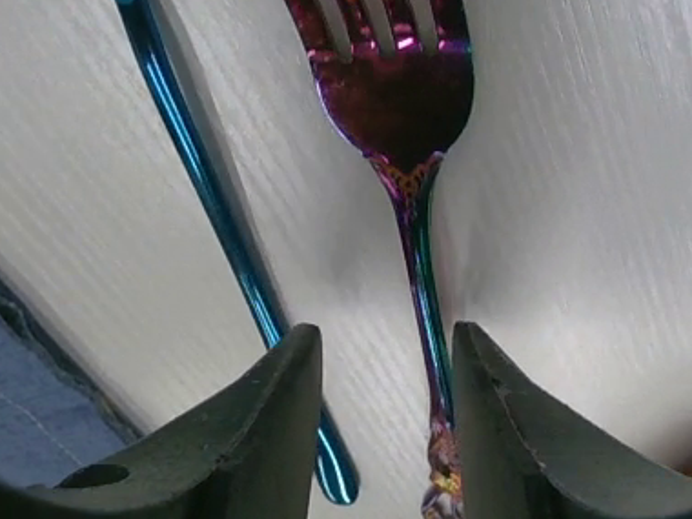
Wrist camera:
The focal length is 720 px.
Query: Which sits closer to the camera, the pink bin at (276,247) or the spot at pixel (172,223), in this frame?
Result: I don't see any pink bin in this image.
